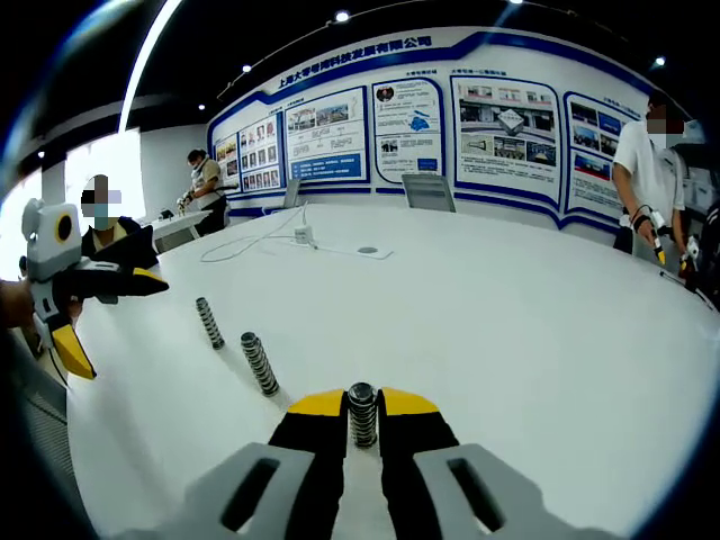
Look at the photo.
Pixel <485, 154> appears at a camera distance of 161.1 cm.
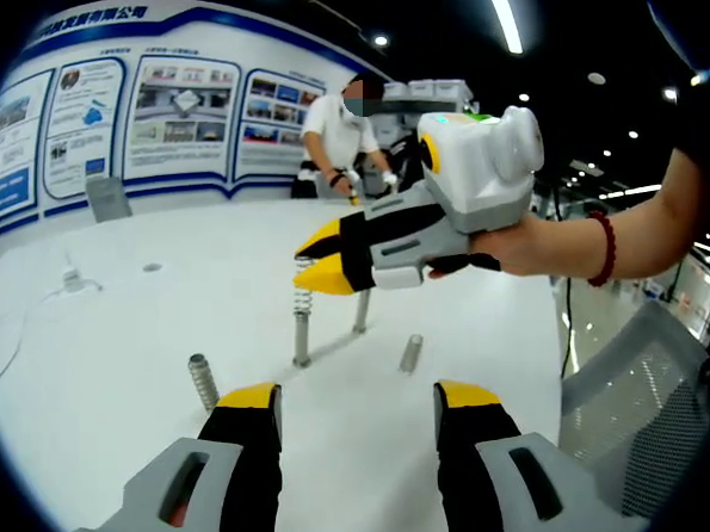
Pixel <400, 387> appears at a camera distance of 22.0 cm.
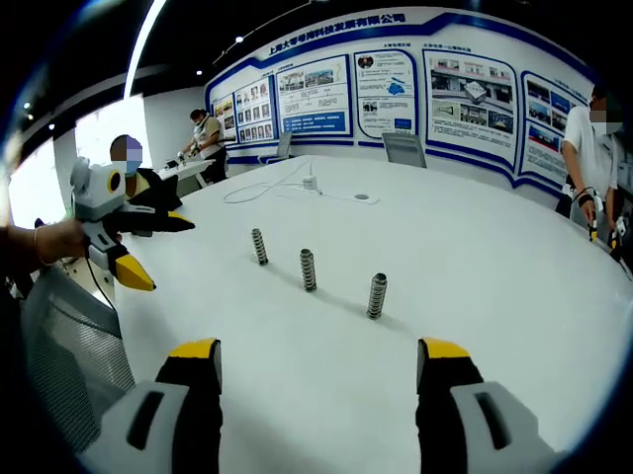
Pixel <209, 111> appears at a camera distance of 353.7 cm.
